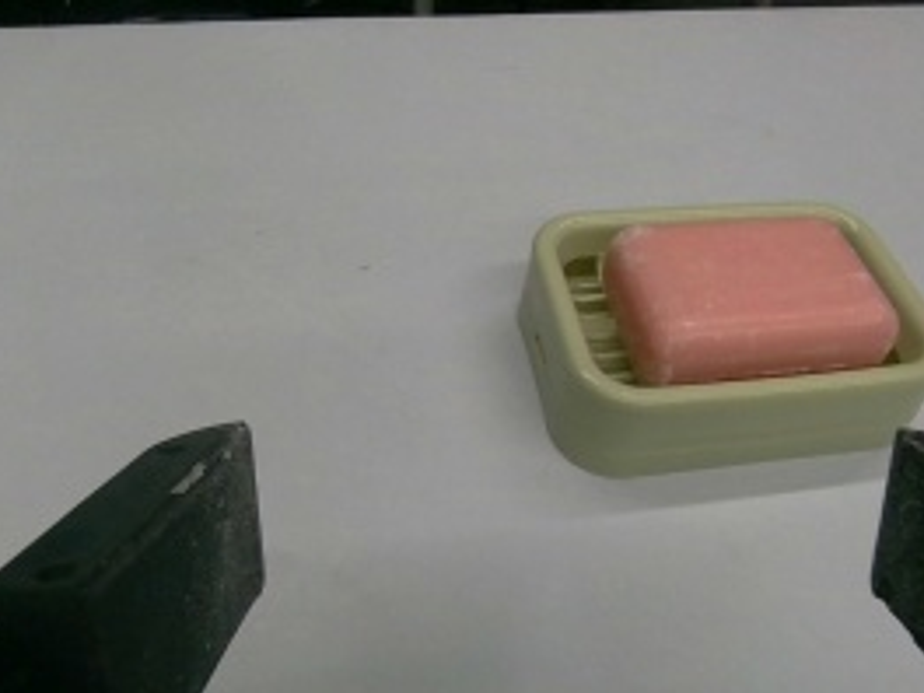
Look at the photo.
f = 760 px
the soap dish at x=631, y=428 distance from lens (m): 0.213
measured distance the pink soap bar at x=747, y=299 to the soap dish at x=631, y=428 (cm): 5.0
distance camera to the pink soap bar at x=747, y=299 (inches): 8.5
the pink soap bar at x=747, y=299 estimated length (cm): 7.8
